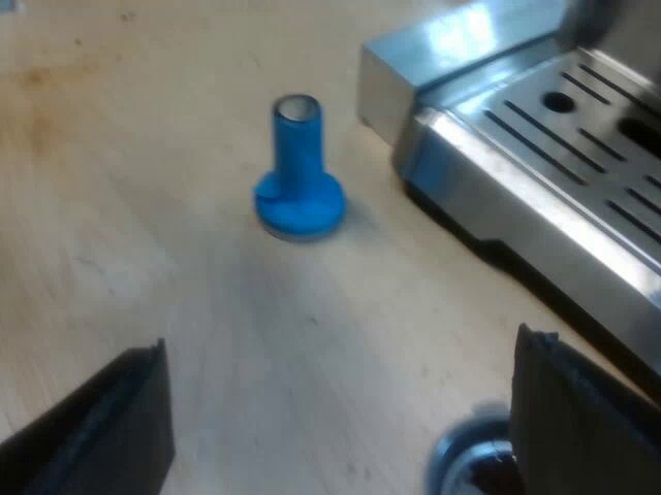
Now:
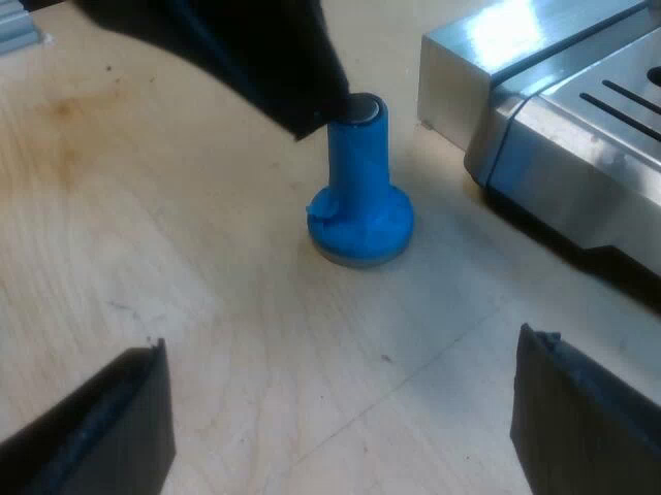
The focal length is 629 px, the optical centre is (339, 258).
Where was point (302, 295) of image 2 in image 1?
[245, 262]
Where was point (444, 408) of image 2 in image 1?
[355, 360]
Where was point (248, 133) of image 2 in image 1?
[205, 115]
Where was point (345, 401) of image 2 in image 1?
[275, 351]
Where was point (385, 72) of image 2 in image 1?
[332, 69]
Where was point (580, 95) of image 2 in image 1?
[484, 112]
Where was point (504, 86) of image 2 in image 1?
[424, 97]
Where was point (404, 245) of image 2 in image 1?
[334, 226]
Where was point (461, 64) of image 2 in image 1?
[391, 74]
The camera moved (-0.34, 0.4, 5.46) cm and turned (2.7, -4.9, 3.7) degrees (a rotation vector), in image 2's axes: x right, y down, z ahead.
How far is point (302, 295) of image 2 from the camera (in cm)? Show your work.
Same point in image 1: (245, 262)
Lens distortion: small
Without the rotation = (245, 262) rotated by (-2.7, 4.9, -3.7) degrees = (301, 296)
Disparity in x = 301 − 302 = -1 px, too small to triangulate
Estimated depth ≈ 27.9 cm
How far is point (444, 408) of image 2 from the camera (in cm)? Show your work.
Same point in image 1: (355, 360)
Lens distortion: small
Without the rotation = (355, 360) rotated by (-2.7, 4.9, -3.7) degrees = (417, 388)
Disparity in x = 417 − 444 = -27 px
Pixels from centre = 417 − 339 = 78 px
Depth = (focal length × move right − pixels from centre × move ahead) / disparity = (629 × (-0.34) − 78 × 5.46) / (-27) = (-213.86 − 425.88) / (-27) = -639.74 / (-27) = 23.7 cm
